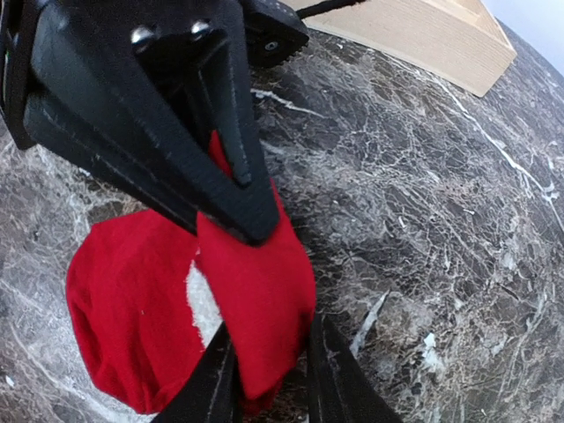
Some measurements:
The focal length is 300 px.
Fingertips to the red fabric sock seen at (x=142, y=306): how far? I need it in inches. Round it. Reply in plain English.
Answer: The Euclidean distance from the gripper fingertips to the red fabric sock seen at (x=142, y=306) is 2 inches.
